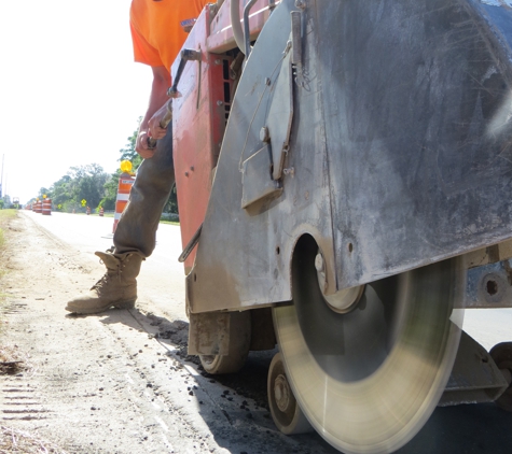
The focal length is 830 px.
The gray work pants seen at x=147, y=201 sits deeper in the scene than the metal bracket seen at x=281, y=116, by 1.6 metres.
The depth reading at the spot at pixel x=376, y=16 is 2.1 metres.
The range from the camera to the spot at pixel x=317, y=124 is 2.2 metres.
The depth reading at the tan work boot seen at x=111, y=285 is 4.0 metres.
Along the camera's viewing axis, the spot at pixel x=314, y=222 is 2.2 metres out.
